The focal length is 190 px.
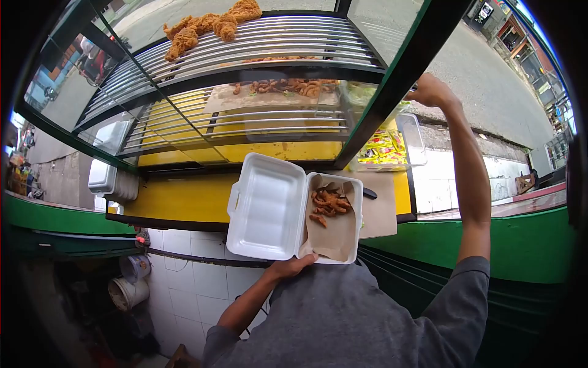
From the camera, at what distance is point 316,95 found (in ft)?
1.486

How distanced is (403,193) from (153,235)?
177.5 centimetres

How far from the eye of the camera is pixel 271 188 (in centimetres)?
38.0

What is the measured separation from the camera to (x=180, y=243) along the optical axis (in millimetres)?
1272

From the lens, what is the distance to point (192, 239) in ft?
4.173

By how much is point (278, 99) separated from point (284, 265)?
1.282ft

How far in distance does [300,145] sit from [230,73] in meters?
0.263

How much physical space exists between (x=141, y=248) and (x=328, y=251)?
1631mm

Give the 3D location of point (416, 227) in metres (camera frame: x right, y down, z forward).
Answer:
(0.478, 0.179, 0.603)

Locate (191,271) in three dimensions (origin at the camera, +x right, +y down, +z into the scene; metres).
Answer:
(-0.826, 0.727, 1.239)

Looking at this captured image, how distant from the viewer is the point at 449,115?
0.225m

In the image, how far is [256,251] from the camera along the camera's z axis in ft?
1.076

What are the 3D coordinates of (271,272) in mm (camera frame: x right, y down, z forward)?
(-45, 190, 360)

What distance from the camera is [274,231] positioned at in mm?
361

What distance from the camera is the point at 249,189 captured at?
0.353m

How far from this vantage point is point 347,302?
0.236 meters
